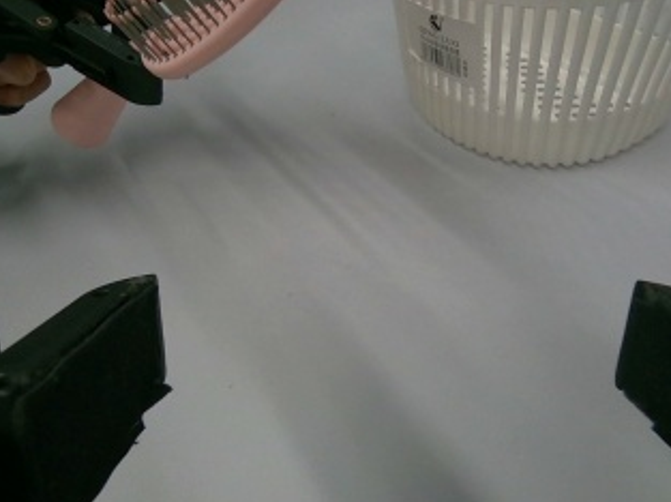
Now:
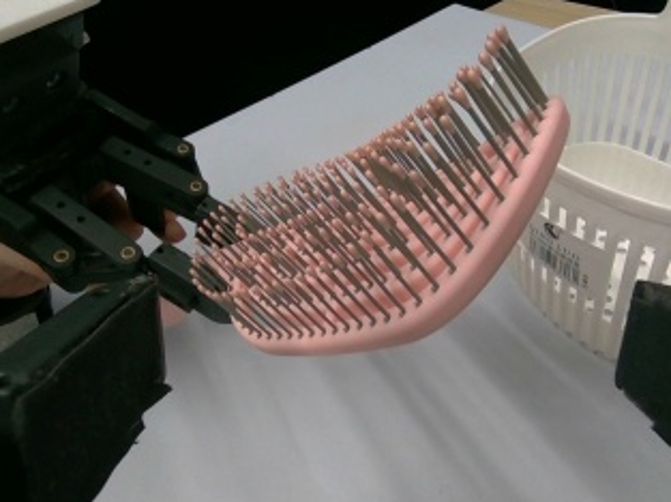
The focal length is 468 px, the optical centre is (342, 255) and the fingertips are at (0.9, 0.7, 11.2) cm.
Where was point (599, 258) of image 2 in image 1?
[472, 34]
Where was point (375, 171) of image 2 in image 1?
out of view
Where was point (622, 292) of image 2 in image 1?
[495, 66]
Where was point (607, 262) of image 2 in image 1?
[479, 36]
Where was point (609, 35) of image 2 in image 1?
out of view
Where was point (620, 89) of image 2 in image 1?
out of view
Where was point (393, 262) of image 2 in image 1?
out of view
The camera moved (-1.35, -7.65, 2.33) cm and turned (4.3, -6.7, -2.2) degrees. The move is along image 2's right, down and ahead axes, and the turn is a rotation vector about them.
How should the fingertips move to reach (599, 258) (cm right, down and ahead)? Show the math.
Match in image 1: (472, 34)
Lens distortion: small
Without the rotation = (472, 34) rotated by (-4.3, 6.7, 2.2) degrees = (536, 74)
Disparity in y = 74 − 258 = -184 px
Pixels from centre = 74 − 255 = -181 px
Depth = (focal length × move down − pixels from centre × move ahead) ÷ disparity = (468 × (-7.65) − (-181) × 2.33) ÷ (-184) = (-3580.2 − (-421.73)) ÷ (-184) = -3158.47 ÷ (-184) = 17.2 cm
Right of the camera = (x − centre x) × depth ÷ focal length = (599 − 342) × 17.2 ÷ 468 = 9.4 cm
Down from the camera = (y − centre y) × depth ÷ focal length = (258 − 255) × 17.2 ÷ 468 = 0.1 cm
Offset = (right, down, depth) − fingertips = (9.4, 0.1, 17.2) − (0.9, 0.7, 11.2) = (8.5, -0.6, 6.0) cm
Would the fingertips close on that exact spot? no
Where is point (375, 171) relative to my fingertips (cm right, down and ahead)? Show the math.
Match in image 1: out of view, so can't triangulate
Depth ≈ 11.6 cm
Right of the camera = (x − centre x) × depth ÷ focal length = (375 − 342) × 11.6 ÷ 468 = 0.8 cm
Down from the camera = (y − centre y) × depth ÷ focal length = (171 − 255) × 11.6 ÷ 468 = -2.1 cm
Offset = (right, down, depth) − fingertips = (0.8, -2.1, 11.6) − (0.9, 0.7, 11.2) = (-0.1, -2.8, 0.4) cm
Would the fingertips close on that exact spot? no
